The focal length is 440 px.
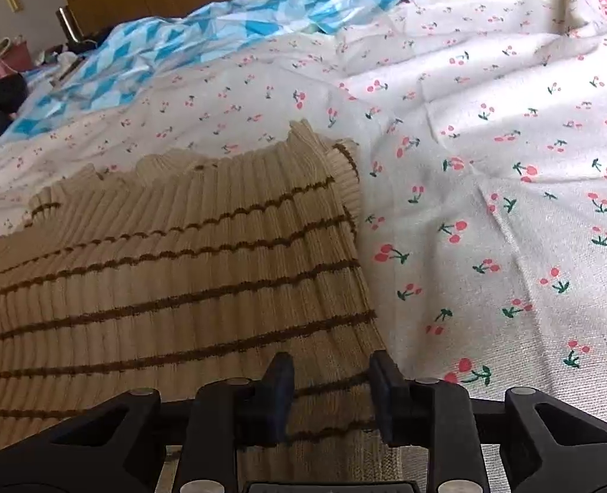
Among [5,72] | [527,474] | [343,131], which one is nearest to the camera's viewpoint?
[527,474]

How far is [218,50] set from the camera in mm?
572

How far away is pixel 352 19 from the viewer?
0.563 metres

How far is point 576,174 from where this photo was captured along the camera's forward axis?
205 mm

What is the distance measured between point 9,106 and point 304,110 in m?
0.954

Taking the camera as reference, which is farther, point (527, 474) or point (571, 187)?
point (571, 187)

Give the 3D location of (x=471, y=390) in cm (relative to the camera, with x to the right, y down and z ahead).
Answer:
(6.1, 5.3, 14.7)

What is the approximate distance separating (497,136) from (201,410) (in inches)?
9.63

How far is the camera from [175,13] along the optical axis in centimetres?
199.7

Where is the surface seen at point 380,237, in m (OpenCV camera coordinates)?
(0.042, -0.005, 0.236)

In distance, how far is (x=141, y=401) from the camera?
0.081 metres

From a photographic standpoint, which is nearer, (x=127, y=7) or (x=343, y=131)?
(x=343, y=131)

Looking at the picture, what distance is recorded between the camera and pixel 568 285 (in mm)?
158

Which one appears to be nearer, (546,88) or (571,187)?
(571,187)

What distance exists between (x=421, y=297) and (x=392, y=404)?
0.108 m

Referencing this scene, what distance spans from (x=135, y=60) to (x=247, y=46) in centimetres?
36.8

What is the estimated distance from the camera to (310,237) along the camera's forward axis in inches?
8.75

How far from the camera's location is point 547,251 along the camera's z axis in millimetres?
171

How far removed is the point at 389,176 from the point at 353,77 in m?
0.153

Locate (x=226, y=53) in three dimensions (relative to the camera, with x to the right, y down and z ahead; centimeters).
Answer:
(-10.9, -26.7, 56.1)

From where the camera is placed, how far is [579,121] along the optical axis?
0.774ft

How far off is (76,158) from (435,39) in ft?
1.352

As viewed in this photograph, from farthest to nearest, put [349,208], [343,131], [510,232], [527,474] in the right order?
[343,131], [349,208], [510,232], [527,474]
